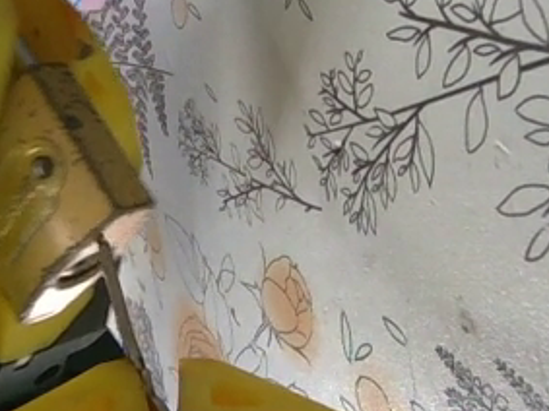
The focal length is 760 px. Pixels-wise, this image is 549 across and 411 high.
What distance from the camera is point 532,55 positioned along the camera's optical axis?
0.079 m

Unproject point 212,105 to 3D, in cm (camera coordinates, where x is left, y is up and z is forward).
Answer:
(1.3, 2.0, 15.2)

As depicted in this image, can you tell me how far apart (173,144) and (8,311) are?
0.222ft

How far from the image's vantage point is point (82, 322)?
139 mm

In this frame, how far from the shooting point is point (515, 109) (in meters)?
0.082

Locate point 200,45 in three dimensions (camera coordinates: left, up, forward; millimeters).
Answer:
(15, 32, 152)

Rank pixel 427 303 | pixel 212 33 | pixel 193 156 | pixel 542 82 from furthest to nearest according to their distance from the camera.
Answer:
pixel 193 156 → pixel 212 33 → pixel 427 303 → pixel 542 82

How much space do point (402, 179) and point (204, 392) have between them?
0.038 meters

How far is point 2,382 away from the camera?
0.130 meters

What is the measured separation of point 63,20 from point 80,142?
0.070 feet

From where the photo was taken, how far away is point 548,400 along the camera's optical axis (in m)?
0.087

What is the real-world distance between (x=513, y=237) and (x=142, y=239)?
14.0 cm

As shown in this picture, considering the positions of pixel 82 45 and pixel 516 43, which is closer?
pixel 516 43

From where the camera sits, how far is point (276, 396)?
83 millimetres

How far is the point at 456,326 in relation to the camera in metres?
0.098

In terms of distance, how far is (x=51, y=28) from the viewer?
0.344ft

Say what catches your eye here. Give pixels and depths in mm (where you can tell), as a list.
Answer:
- keyhole (76, 270): 104 mm
- padlock (43, 202): 99 mm
- key (125, 340)

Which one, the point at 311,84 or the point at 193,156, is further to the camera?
the point at 193,156
